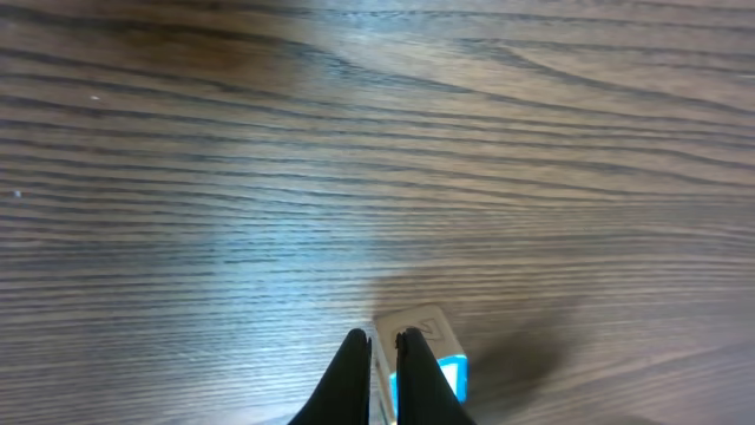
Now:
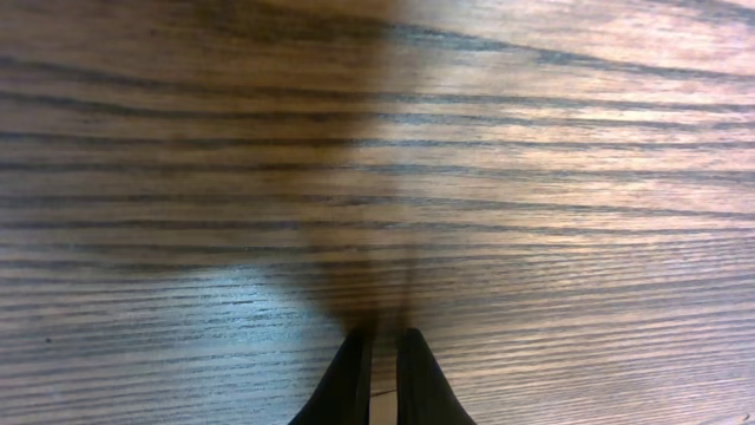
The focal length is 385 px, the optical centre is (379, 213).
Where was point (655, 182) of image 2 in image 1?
[555, 167]
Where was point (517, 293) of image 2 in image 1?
[481, 236]
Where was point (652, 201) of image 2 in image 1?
[555, 178]
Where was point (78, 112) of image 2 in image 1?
[270, 114]
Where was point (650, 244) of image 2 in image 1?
[558, 207]
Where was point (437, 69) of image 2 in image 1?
[439, 101]
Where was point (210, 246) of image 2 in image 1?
[315, 192]
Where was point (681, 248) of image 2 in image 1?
[576, 211]
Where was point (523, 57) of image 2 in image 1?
[479, 96]
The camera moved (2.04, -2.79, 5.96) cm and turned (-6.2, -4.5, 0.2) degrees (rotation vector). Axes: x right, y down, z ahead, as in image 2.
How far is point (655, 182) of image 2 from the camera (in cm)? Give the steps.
Match in image 1: (555, 167)
Lens distortion: small
With the camera's turn undone = (555, 167) rotated by (6.2, 4.5, -0.2) degrees = (597, 120)
Parallax in y = 120 - 182 = -62 px
Pixels from centre = 120 - 213 = -93 px
Depth = (focal length * move down - pixels from centre * move ahead) / parallax = (385 * (-2.79) - (-93) * 5.96) / (-62) = (-1074.15 - (-554.28)) / (-62) = -519.87 / (-62) = 8.4 cm
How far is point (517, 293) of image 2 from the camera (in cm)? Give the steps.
Match in image 1: (481, 236)
Lens distortion: small
With the camera's turn undone = (481, 236) rotated by (6.2, 4.5, -0.2) degrees = (514, 194)
Parallax in y = 194 - 293 = -99 px
Pixels from centre = 194 - 213 = -19 px
Depth = (focal length * move down - pixels from centre * move ahead) / parallax = (385 * (-2.79) - (-19) * 5.96) / (-99) = (-1074.15 - (-113.24)) / (-99) = -960.91 / (-99) = 9.7 cm
